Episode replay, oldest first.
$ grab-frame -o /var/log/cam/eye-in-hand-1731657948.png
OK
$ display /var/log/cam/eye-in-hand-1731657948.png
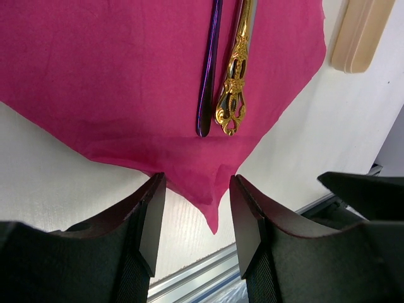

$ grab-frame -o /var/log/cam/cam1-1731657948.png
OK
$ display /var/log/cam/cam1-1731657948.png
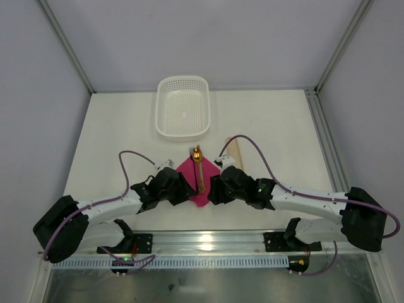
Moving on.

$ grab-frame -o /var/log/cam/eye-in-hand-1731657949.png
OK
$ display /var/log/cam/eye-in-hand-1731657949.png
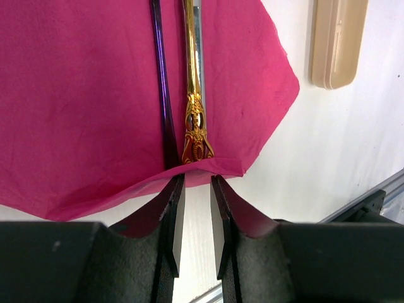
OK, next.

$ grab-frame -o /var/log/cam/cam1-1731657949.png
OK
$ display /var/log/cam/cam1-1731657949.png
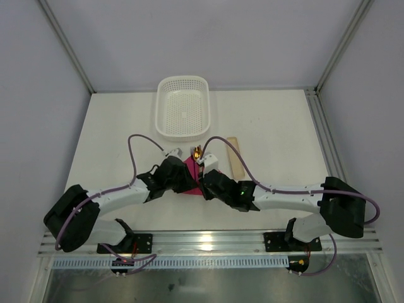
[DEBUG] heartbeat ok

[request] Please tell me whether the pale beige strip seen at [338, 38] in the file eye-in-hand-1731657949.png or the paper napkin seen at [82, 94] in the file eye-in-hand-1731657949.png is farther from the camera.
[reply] The pale beige strip is the farther one.
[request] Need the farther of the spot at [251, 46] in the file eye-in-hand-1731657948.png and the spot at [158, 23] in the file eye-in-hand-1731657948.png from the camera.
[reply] The spot at [251, 46] in the file eye-in-hand-1731657948.png.
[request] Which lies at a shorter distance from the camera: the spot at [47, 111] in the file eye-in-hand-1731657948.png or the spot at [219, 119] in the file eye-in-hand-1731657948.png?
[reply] It's the spot at [47, 111] in the file eye-in-hand-1731657948.png.
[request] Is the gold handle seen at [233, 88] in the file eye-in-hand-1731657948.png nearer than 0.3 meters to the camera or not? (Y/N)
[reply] Y
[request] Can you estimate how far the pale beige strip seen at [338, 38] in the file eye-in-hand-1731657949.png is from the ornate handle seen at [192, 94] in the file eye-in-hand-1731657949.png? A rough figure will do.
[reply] Around 0.16 meters, point to point.
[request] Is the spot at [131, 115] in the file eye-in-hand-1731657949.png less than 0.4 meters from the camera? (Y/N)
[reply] Y
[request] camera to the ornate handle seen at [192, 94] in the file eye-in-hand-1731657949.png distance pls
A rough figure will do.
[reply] 0.16 meters or so.
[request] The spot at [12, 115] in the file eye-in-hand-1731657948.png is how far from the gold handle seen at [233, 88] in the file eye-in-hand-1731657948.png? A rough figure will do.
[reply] ~0.12 meters
